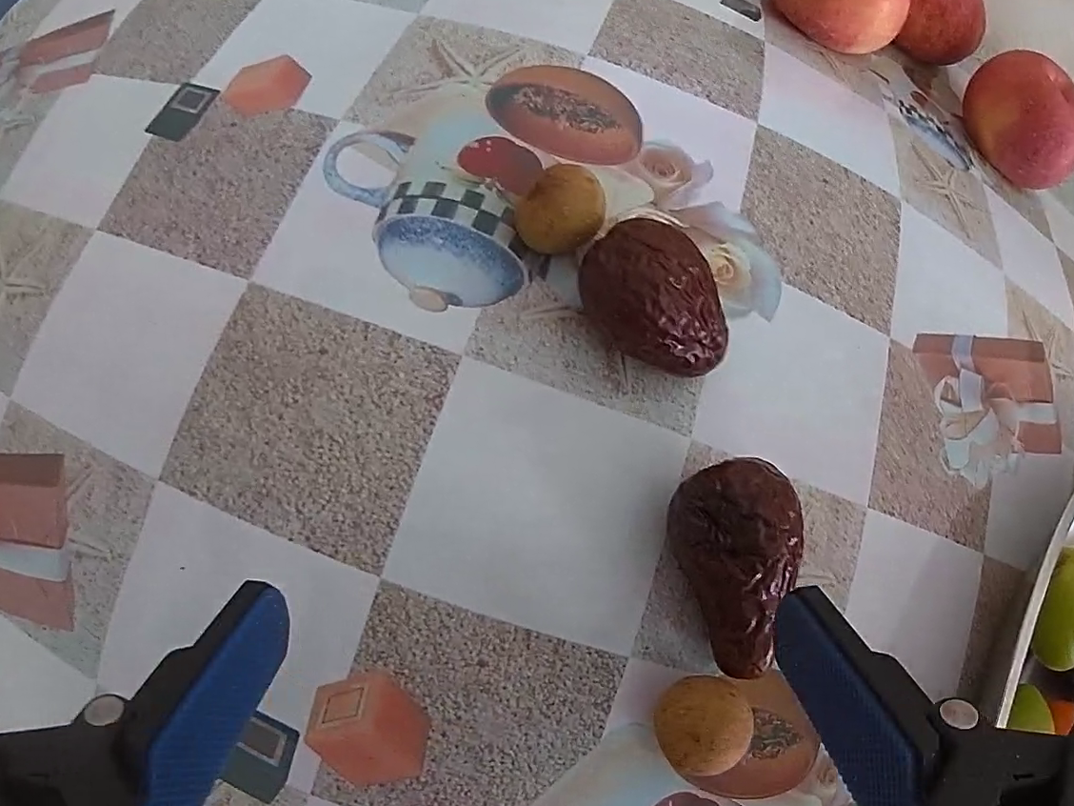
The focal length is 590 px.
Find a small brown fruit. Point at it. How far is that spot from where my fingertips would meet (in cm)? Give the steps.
Where the fingertips would meet: pixel (524, 566), depth ~ 13.1 cm
Small brown fruit: pixel (561, 214), depth ~ 14.3 cm
Ahead = object depth - fingertip depth = 14.3 - 13.1 = 1.2 cm
Right of the fingertips ~ 0.9 cm
Down from the fingertips ~ -8.6 cm
Total distance = sqrt(ahead**2 + right**2 + down**2) = sqrt(1.2**2 + 0.9**2 + (-8.6)**2) = 8.7 cm
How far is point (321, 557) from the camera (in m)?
0.132
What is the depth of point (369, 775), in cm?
11.9
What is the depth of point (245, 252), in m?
0.149
